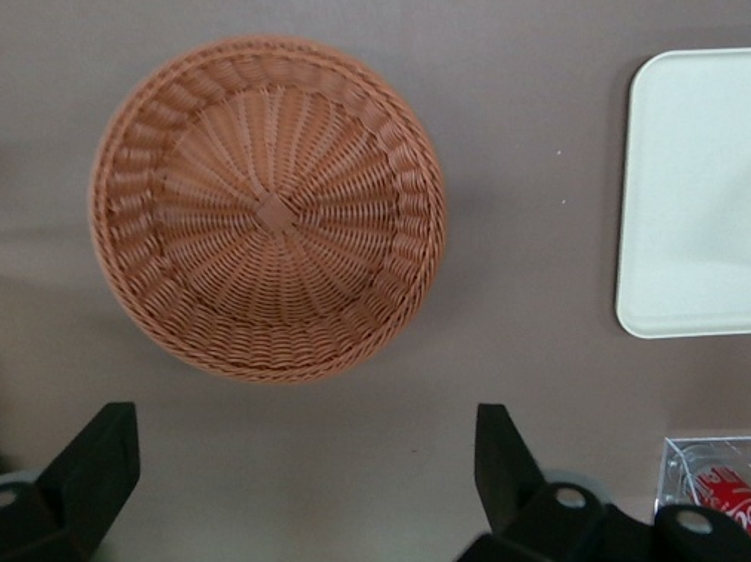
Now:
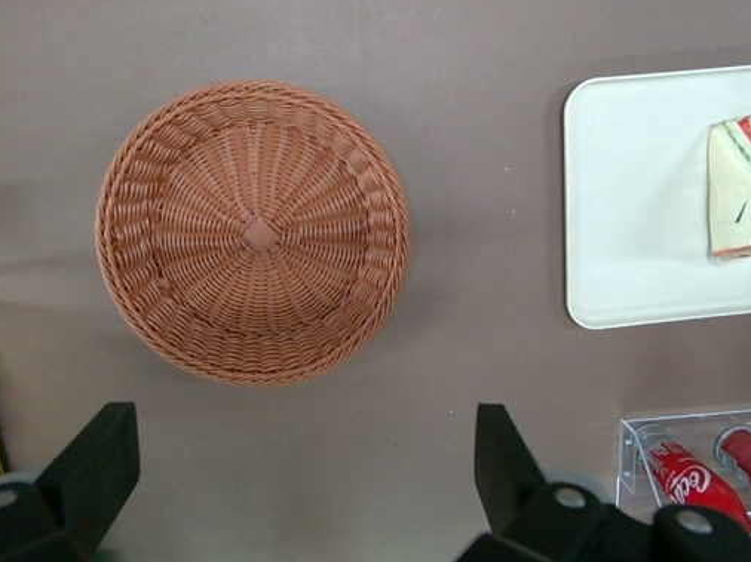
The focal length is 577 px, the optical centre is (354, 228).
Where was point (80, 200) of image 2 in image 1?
[76, 166]
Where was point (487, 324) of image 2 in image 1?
[524, 325]
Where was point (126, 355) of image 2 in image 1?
[123, 339]
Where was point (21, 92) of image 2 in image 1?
[11, 40]
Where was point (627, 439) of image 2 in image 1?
[671, 460]
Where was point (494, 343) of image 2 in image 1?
[531, 347]
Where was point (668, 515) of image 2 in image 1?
on the gripper
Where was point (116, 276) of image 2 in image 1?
[111, 254]
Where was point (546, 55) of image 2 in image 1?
[615, 22]
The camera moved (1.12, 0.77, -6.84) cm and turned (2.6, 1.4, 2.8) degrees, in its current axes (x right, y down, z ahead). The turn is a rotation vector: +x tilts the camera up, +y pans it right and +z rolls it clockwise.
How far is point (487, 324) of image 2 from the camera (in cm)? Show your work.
Same point in image 1: (524, 325)
Lens distortion: small
With the camera's turn undone = (524, 325) rotated by (-2.6, -1.4, -2.8) degrees = (515, 343)
Parallax in x = 515 - 487 = 28 px
Pixels from centre = 515 - 354 = 161 px
Depth = (focal length * move right - pixels from centre * move ahead) / parallax = (577 * 1.12 - 161 * (-6.84)) / 28 = (646.24 - (-1101.24)) / 28 = 1747.48 / 28 = 62.4 cm
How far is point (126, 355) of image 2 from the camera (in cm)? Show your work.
Same point in image 1: (123, 339)
Lens distortion: small
With the camera's turn undone = (123, 339) rotated by (-2.6, -1.4, -2.8) degrees = (110, 379)
Parallax in y = 379 - 355 = 24 px
Pixels from centre = 379 - 228 = 151 px
Depth = (focal length * move down - pixels from centre * move ahead) / parallax = (577 * 0.77 - 151 * (-6.84)) / 24 = (444.29 - (-1032.84)) / 24 = 1477.13 / 24 = 61.5 cm
